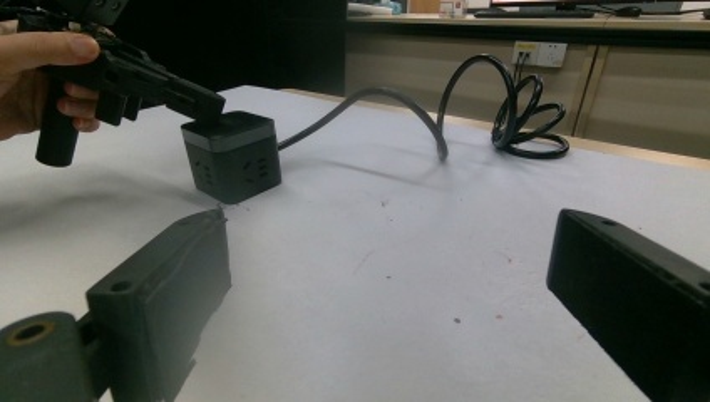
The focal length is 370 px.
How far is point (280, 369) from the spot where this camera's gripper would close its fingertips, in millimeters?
94

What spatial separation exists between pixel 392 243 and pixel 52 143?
27.5 centimetres

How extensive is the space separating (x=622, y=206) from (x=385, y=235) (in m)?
0.185

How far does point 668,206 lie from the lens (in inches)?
10.78

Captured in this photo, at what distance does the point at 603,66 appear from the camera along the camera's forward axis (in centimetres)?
122.6

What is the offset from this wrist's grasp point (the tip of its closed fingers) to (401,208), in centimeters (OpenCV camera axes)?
(2.7, 0.0, 16.8)

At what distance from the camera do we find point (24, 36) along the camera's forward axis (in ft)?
0.743

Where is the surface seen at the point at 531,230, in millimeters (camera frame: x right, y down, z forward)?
(123, 21, 251)

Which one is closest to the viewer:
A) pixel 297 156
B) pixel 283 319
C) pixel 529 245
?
pixel 283 319

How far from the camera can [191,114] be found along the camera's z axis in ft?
0.920

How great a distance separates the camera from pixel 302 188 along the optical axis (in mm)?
314

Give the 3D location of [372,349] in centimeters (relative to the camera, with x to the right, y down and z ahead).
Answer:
(0.9, 7.0, 17.0)

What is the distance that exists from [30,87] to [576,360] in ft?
1.289

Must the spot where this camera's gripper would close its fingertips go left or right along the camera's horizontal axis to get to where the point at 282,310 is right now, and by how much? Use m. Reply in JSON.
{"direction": "left", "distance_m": 0.047}

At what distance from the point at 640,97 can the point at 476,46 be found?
22.80 inches

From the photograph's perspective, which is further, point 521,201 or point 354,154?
point 354,154

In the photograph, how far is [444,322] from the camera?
0.183 m

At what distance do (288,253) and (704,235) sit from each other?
0.275 metres

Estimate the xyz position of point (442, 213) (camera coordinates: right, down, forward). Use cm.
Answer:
(6.6, 1.0, 27.3)

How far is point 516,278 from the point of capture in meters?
0.209

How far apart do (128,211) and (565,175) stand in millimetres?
372

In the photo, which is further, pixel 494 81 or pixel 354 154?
pixel 494 81

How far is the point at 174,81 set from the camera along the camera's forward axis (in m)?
0.270

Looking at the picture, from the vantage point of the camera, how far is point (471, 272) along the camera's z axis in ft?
0.704

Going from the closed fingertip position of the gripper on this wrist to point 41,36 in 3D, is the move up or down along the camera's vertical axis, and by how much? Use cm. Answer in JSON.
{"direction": "up", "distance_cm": 11.0}

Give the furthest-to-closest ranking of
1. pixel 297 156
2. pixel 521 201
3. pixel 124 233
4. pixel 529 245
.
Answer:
pixel 297 156
pixel 521 201
pixel 124 233
pixel 529 245

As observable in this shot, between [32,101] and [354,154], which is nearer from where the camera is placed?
[32,101]
